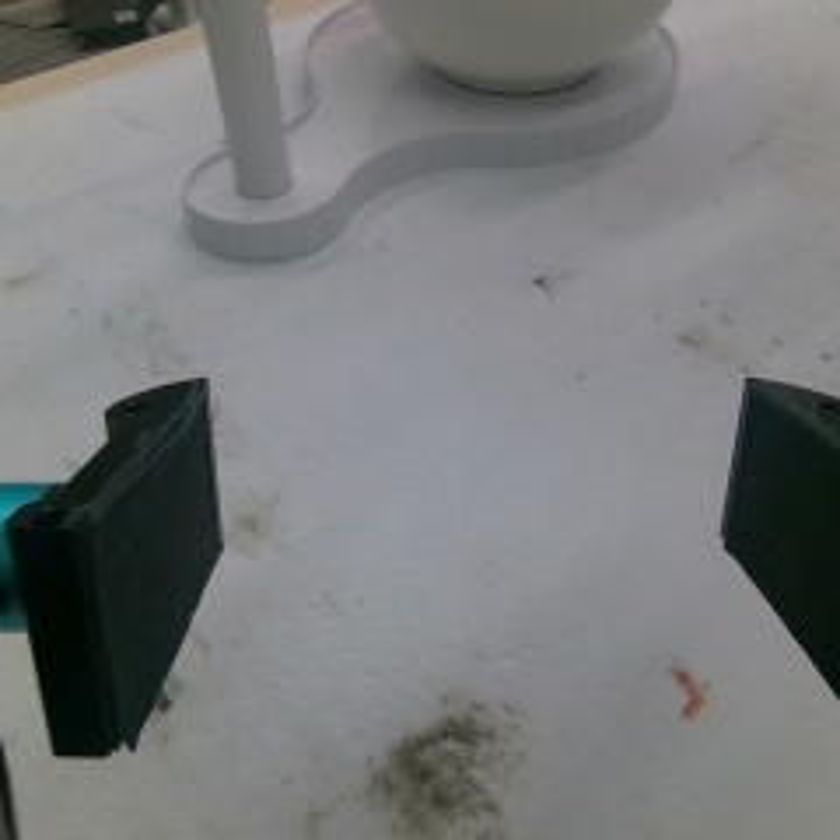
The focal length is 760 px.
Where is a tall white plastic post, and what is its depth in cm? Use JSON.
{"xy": [260, 127], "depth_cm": 24.7}
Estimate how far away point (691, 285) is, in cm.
24.8
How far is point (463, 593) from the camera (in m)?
0.173
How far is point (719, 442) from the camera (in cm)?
20.2
